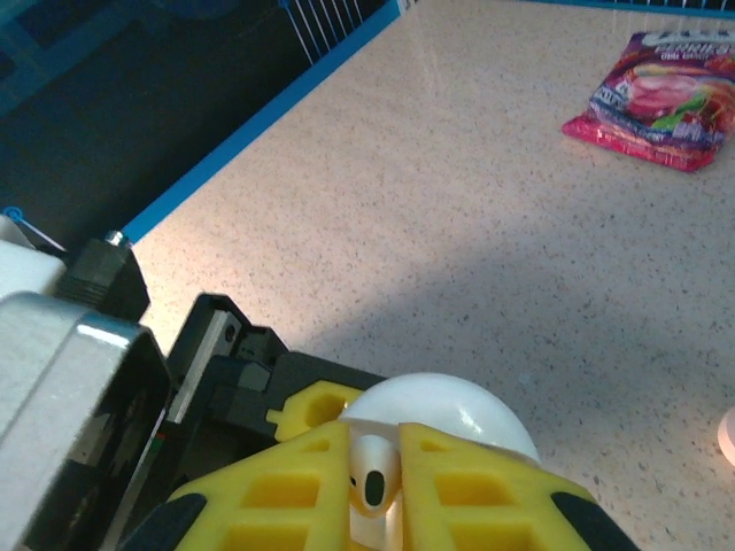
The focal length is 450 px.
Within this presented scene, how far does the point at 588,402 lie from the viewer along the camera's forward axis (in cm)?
28.5

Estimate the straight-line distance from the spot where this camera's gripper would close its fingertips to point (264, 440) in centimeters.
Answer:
4.4

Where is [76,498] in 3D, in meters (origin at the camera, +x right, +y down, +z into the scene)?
(-0.048, 0.036, 0.072)

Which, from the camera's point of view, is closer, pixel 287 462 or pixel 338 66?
pixel 287 462

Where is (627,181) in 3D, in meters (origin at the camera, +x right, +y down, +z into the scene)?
(0.213, -0.081, 0.368)

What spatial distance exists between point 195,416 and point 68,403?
6.0 cm

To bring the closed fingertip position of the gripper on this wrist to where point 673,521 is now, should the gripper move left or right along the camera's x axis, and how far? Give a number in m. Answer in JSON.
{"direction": "right", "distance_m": 0.162}

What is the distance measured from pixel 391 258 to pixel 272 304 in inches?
4.65

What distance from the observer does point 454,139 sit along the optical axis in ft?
1.53

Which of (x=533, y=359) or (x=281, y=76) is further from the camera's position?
(x=281, y=76)

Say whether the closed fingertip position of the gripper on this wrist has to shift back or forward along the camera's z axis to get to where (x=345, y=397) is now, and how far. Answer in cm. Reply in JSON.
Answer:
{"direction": "forward", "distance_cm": 3.3}

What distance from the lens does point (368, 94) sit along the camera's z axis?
1.858 feet

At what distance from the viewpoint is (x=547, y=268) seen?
348 mm

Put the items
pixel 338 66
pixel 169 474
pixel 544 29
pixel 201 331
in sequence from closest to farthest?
pixel 169 474, pixel 201 331, pixel 544 29, pixel 338 66

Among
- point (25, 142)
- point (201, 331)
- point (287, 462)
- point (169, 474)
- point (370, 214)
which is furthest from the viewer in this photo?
point (25, 142)

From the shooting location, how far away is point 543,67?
48.6 centimetres

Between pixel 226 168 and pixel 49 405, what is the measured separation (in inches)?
21.85

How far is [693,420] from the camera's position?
0.26 m

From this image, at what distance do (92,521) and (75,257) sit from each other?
0.05 m

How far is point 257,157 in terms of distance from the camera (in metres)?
0.57

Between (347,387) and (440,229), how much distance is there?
296 millimetres

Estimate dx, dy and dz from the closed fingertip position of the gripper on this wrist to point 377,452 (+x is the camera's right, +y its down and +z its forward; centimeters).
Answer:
(0.0, 0.2, 0.1)

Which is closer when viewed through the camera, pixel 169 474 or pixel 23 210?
pixel 169 474

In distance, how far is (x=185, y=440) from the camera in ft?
0.39

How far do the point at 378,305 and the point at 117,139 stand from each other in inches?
16.07

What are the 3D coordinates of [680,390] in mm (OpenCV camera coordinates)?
(190, 68, 271)

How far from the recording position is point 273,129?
593 mm
